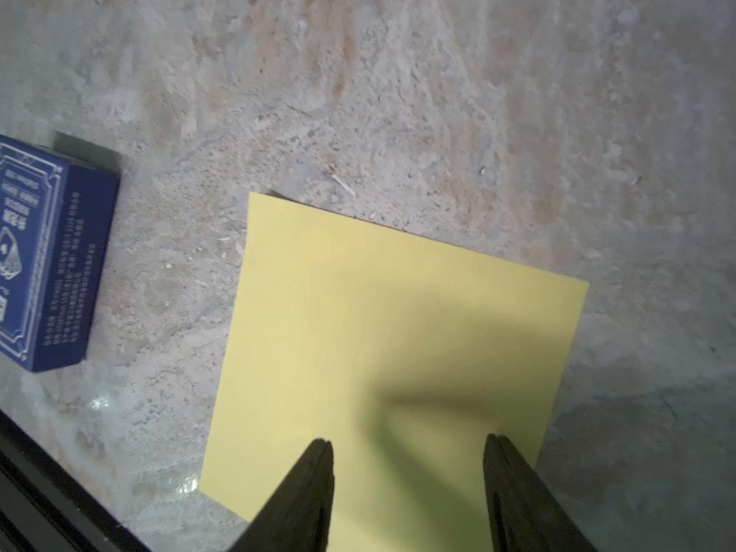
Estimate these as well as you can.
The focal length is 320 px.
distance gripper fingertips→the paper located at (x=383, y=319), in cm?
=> 4.1cm
